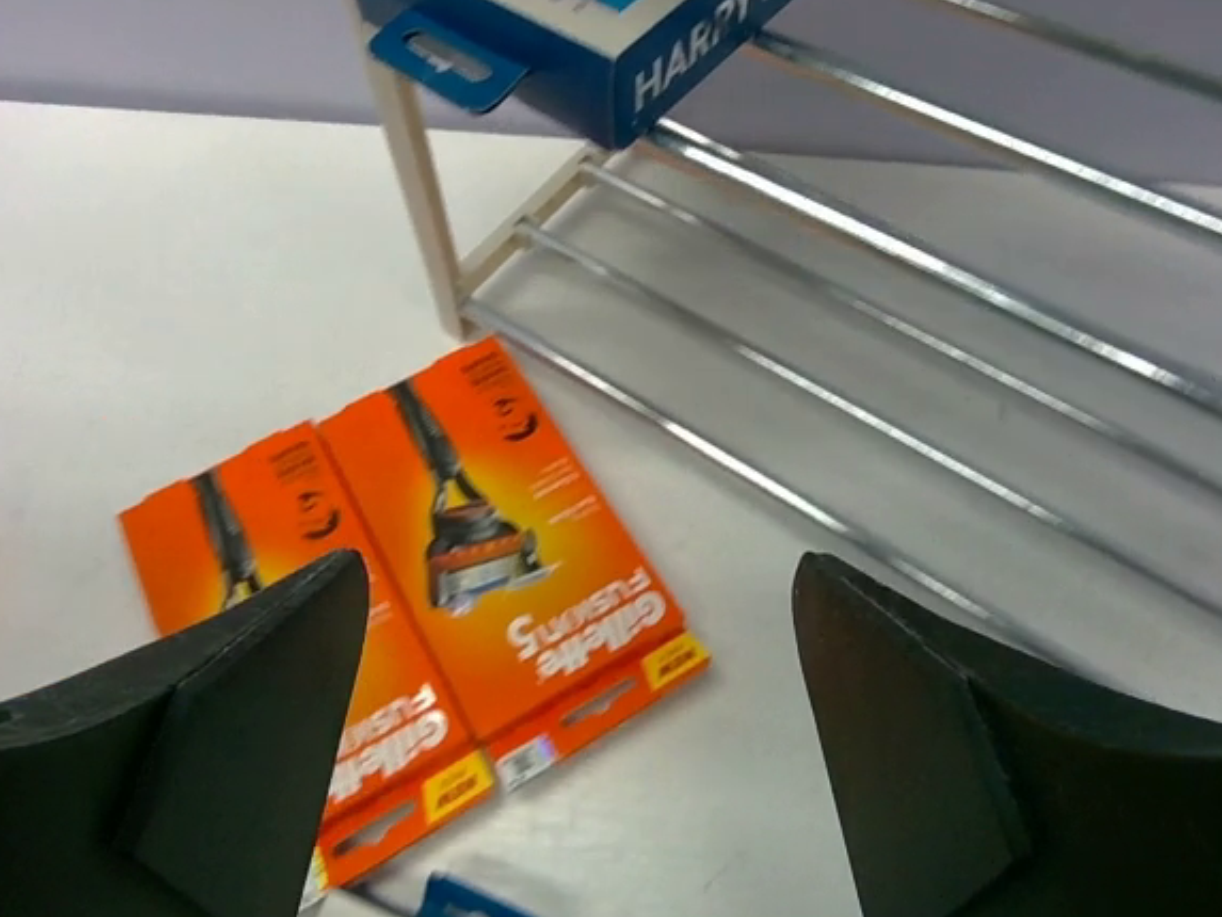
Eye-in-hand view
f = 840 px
### From the camera, how far is the orange box at 549,619?
around 14.0 inches

### How wide is the orange box at 549,619 where the fingers would close on it?
around 3.8 inches

### dist the blue box at 600,33 to the orange box at 549,619?
around 8.9 inches

### Estimate how far from the lens the blue box at 600,33 is.
around 9.0 inches

